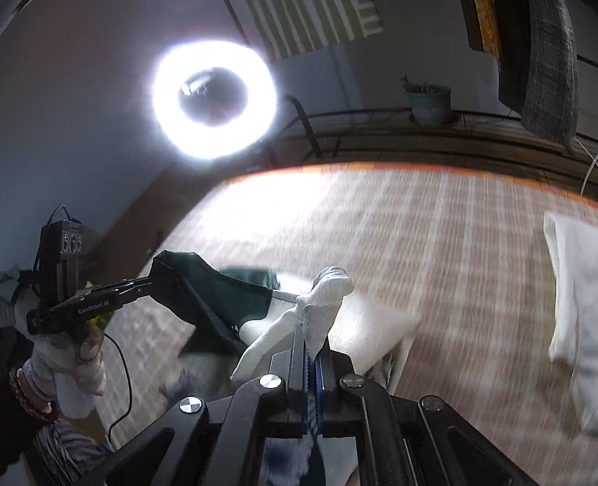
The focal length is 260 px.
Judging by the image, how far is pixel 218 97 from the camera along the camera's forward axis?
0.47 m

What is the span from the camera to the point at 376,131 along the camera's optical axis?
780 mm

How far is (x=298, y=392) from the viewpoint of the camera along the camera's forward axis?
0.238ft

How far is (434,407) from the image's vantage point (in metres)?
0.06

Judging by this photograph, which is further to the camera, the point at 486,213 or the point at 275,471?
the point at 486,213

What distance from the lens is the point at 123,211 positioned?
2159mm

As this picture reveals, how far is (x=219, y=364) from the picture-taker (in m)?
0.26

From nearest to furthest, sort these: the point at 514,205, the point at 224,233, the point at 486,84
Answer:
the point at 514,205 → the point at 224,233 → the point at 486,84

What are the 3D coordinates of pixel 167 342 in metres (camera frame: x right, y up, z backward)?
(-0.200, -0.147, -0.331)

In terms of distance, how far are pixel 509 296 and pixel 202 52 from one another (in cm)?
63.1

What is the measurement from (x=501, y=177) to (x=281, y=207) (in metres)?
0.38

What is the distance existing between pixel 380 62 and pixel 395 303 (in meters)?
1.29

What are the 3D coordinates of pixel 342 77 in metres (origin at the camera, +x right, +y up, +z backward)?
(0.231, 0.918, -1.190)

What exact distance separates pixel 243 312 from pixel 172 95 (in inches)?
19.38

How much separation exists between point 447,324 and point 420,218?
150 millimetres

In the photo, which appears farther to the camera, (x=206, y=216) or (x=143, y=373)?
(x=206, y=216)

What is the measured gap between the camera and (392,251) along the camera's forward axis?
288 millimetres

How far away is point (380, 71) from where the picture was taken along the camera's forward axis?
1.06 metres

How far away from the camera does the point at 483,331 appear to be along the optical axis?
18.4 centimetres

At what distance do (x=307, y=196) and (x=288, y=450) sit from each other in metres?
0.38

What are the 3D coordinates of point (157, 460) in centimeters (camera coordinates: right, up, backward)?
(-3.9, -5.8, -4.2)

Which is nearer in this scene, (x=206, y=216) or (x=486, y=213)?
(x=486, y=213)

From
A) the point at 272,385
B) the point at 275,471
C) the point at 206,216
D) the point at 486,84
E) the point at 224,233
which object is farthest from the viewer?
the point at 486,84
